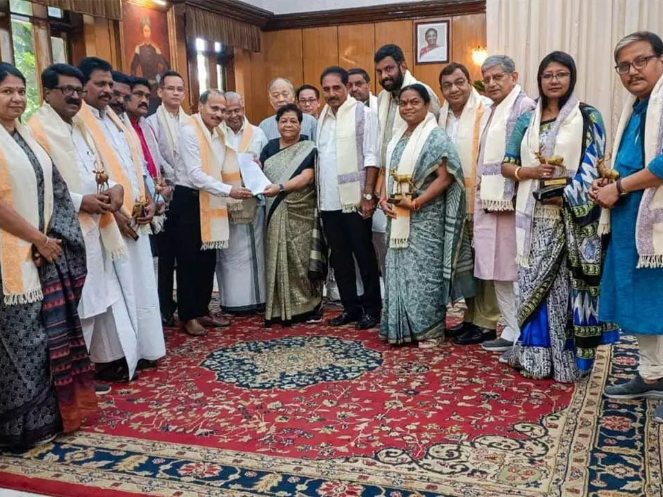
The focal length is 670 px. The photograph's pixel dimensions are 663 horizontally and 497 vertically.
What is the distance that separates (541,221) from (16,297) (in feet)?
8.47

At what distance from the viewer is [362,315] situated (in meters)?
5.04

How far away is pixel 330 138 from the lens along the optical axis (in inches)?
192

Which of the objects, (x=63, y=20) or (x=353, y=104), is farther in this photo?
(x=63, y=20)

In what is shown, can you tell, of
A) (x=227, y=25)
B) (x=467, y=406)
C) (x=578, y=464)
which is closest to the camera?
(x=578, y=464)

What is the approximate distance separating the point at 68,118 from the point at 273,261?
1.94 meters

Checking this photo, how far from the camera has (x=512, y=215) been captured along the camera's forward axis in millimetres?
3974

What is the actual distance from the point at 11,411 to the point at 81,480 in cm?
54

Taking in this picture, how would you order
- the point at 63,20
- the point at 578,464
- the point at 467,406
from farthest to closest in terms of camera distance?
the point at 63,20 > the point at 467,406 > the point at 578,464

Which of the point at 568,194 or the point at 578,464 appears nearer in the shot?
the point at 578,464

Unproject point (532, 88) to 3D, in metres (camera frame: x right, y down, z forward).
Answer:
(2.22, -1.77, 7.34)

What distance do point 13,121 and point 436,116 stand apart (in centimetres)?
275

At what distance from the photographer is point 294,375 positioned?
3786 mm

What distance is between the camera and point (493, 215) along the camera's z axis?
159 inches

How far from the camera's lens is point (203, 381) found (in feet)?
12.4

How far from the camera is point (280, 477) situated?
2593 millimetres

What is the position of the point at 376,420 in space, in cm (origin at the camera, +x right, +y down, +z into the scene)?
(21, 81, 312)

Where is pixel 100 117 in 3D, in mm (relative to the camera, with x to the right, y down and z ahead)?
(-1316, -745, 3781)

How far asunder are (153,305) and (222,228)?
101 centimetres

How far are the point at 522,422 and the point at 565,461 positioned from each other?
1.37 feet

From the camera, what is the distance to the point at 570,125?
3410 mm

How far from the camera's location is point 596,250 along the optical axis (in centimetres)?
335

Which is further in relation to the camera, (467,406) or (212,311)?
(212,311)
